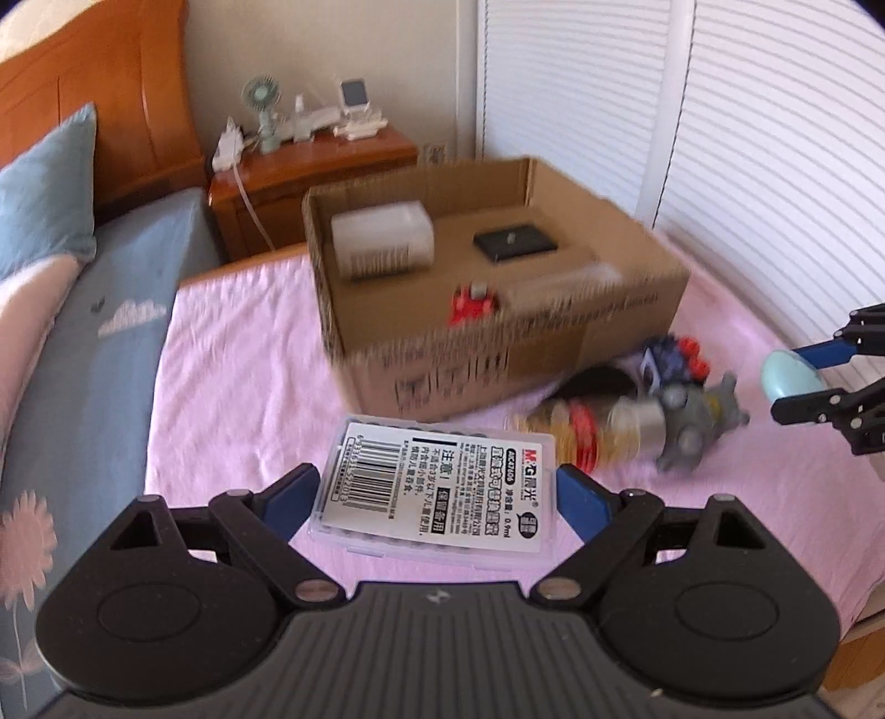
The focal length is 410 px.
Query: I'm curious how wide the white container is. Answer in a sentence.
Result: The width of the white container is 0.083 metres.
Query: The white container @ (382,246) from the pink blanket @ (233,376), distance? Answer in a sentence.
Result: The straight-line distance between the white container and the pink blanket is 0.159 metres.
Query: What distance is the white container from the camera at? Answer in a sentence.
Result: The camera is separated from the white container by 0.324 metres.
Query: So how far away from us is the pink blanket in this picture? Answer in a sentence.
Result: The pink blanket has a depth from the camera of 0.294 metres.
